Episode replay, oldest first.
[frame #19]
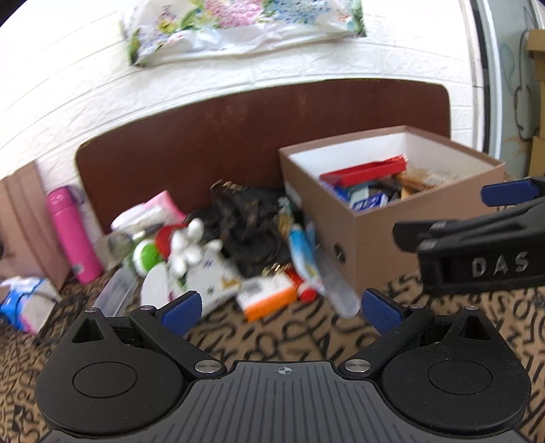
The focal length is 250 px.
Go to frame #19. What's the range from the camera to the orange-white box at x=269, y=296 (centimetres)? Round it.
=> 29 centimeters
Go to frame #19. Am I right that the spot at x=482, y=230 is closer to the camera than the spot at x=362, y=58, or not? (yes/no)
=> yes
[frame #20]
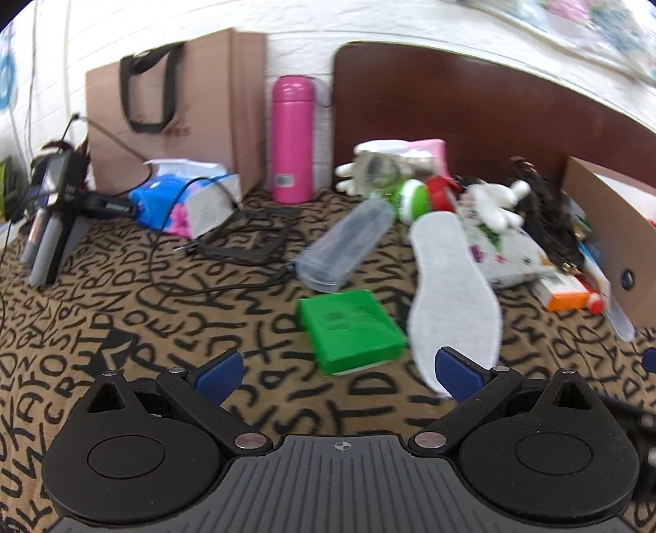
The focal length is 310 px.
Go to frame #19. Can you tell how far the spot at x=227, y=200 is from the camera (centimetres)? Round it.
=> 37 centimeters
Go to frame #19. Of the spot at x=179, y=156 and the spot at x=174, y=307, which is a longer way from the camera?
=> the spot at x=179, y=156
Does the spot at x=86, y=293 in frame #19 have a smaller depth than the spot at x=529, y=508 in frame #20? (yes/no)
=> no
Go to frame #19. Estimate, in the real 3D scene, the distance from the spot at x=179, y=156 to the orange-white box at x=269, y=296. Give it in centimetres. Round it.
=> 30 centimeters
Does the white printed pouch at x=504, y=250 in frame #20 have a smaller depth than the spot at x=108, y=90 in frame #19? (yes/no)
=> yes
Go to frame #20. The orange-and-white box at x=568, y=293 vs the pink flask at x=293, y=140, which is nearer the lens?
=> the orange-and-white box
